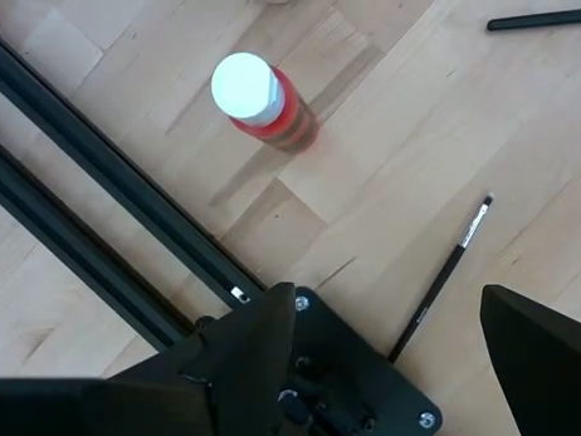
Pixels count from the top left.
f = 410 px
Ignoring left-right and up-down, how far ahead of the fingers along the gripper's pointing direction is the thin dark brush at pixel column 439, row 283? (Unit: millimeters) 142 millimeters.
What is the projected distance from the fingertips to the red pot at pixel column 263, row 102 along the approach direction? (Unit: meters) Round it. 0.08 meters.
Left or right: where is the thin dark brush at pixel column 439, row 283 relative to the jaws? Right.
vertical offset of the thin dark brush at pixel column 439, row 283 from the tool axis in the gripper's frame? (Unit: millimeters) Down 68 millimeters.
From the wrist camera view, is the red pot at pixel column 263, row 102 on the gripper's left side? Yes.
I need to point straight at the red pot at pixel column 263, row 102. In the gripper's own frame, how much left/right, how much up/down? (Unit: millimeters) Left 46 millimeters and up 48 millimeters.
